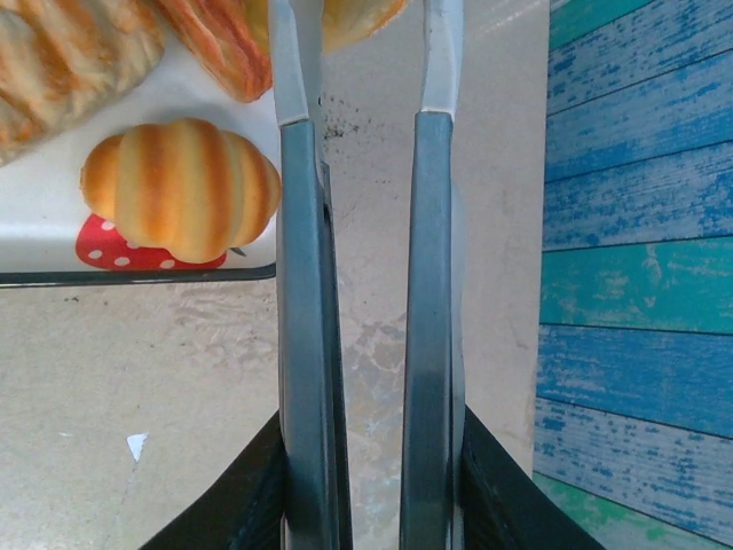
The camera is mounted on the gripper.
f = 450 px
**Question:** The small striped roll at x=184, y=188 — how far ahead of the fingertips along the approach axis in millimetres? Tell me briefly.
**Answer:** About 120 millimetres.

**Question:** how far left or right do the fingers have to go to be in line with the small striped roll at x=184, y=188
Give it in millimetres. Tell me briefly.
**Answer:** About 83 millimetres left.

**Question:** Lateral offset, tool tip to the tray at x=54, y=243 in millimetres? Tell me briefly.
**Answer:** Maybe 148 millimetres left.

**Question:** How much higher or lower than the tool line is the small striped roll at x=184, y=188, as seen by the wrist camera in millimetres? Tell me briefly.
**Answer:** About 15 millimetres up.

